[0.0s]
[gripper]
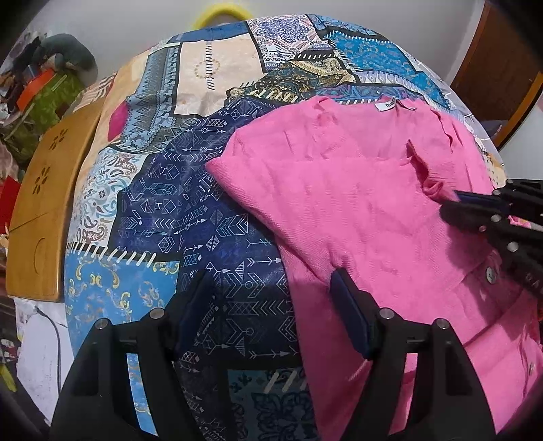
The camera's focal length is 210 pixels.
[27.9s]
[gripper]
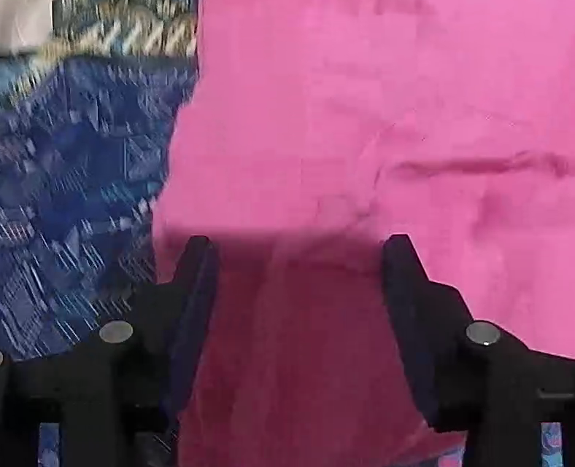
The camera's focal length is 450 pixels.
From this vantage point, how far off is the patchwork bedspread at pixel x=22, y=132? about 16.9 centimetres
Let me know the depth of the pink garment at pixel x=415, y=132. about 15.1 centimetres
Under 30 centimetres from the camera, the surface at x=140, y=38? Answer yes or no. yes
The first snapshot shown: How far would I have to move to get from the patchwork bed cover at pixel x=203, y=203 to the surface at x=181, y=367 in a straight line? about 12.5 centimetres
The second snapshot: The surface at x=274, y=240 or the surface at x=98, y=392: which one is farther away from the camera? the surface at x=274, y=240
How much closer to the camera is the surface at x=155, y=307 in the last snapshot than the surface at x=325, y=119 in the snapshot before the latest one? 7.0 centimetres
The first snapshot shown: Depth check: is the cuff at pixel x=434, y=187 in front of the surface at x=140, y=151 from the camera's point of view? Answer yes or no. yes
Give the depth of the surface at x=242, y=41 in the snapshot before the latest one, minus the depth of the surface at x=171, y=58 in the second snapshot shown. 15.3 centimetres
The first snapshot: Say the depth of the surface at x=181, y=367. about 10.4 centimetres
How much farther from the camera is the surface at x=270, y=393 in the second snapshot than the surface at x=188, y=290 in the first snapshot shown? 4.3 centimetres
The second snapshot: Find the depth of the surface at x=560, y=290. about 13.9 centimetres
